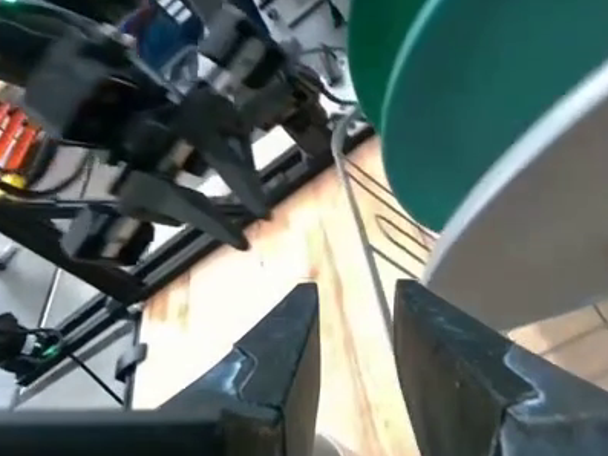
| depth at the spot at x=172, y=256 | 74.7 centimeters |
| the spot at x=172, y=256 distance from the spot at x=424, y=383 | 69.7 centimeters |
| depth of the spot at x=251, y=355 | 7.1 centimeters |
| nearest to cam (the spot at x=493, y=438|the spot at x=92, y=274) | the spot at x=493, y=438 |
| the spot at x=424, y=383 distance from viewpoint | 8.5 centimeters |
